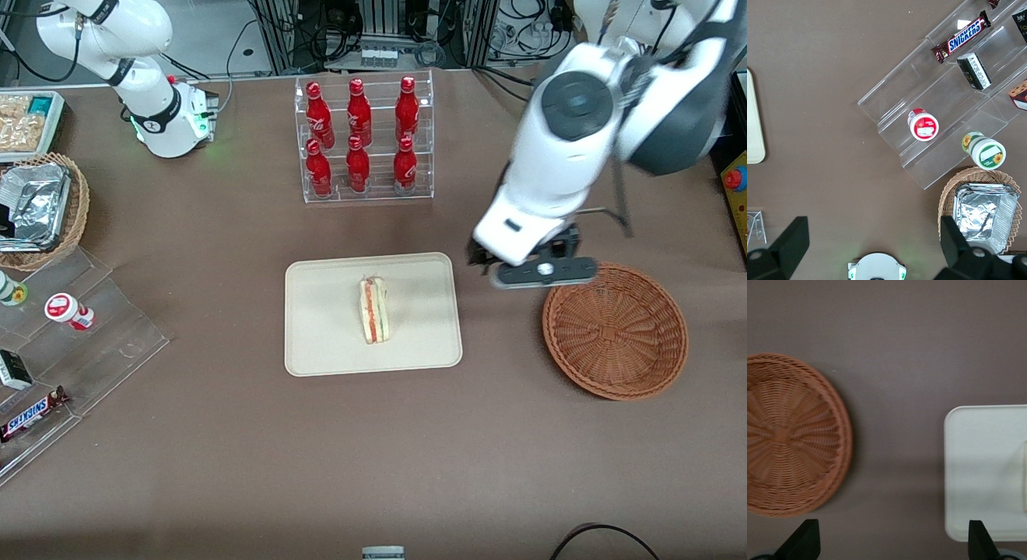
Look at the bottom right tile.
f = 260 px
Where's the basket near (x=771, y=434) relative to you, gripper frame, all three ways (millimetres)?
left 263 mm, up 10 mm and forward 335 mm

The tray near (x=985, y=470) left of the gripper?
no

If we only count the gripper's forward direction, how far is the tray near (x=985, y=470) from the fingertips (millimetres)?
321 mm

